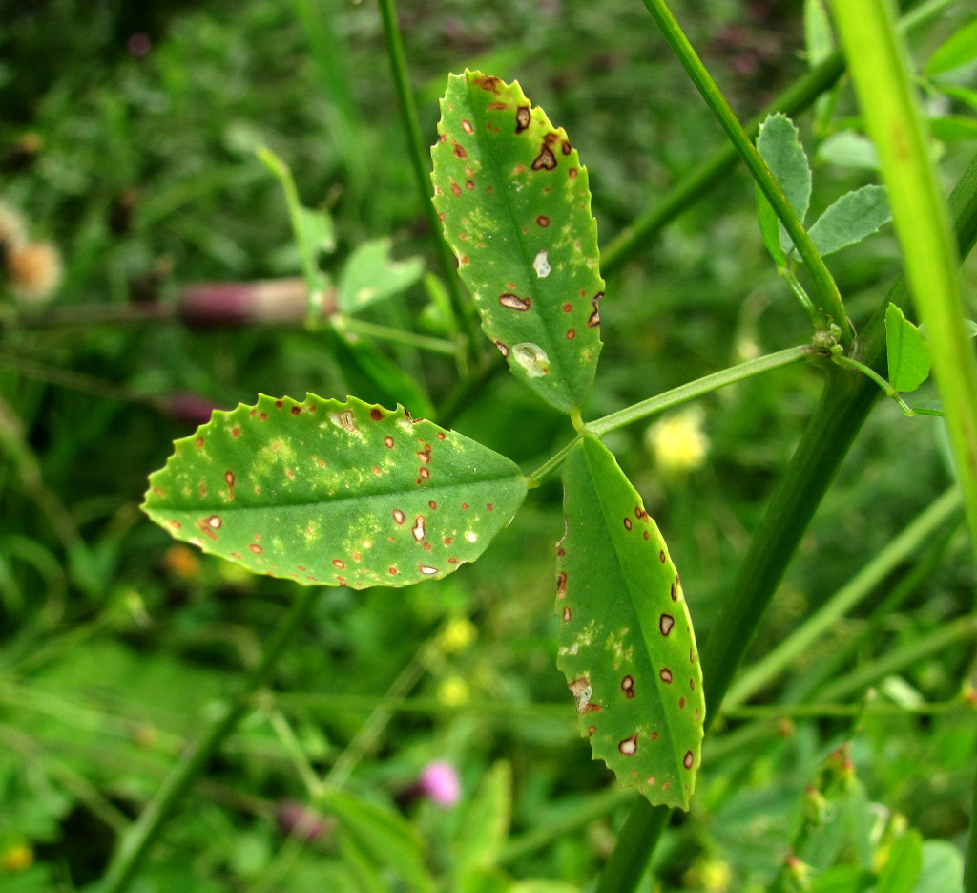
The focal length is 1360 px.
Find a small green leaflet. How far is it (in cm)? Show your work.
Pixel: (333, 494)
Edge pixels: (152, 482), (521, 502)
Size in the image = √((521 − 152)² + (502 − 482)²) = 370 px
Physical size ≈ 2.5 cm
Distance = focal length × physical size / size in the image = 1360 × 2.5 / 370 = 9.2 cm
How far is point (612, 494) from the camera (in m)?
0.09
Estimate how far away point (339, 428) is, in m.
0.09
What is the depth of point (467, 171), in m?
0.09
